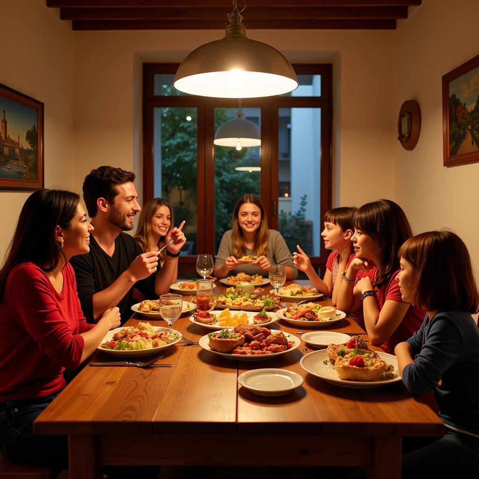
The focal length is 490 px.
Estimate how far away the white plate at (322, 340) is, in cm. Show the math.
Opposite edges: (301, 337), (349, 339)
Real size: about 18.5 cm
Apparent size = sqrt((349 - 301)^2 + (339 - 337)^2) = 48 px
Distance from the camera = focal length * real size / apparent size = 490 * 18.5 / 48 = 188.9 cm
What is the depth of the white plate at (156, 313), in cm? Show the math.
Opposite edges: (130, 308), (195, 309)
Real size: about 30.8 cm
Apparent size = sqrt((195 - 130)^2 + (309 - 308)^2) = 65 px
Distance from the camera = focal length * real size / apparent size = 490 * 30.8 / 65 = 232.2 cm
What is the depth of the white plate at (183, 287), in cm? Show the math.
Opposite edges: (170, 288), (196, 287)
Real size: about 15.6 cm
Apparent size = sqrt((196 - 170)^2 + (288 - 287)^2) = 26 px
Distance from the camera = focal length * real size / apparent size = 490 * 15.6 / 26 = 294.0 cm
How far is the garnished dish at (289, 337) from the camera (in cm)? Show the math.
Opposite edges: (202, 349), (301, 341)
Real size: about 33.0 cm
Apparent size = sqrt((301 - 202)^2 + (349 - 341)^2) = 99 px
Distance from the camera = focal length * real size / apparent size = 490 * 33.0 / 99 = 163.3 cm
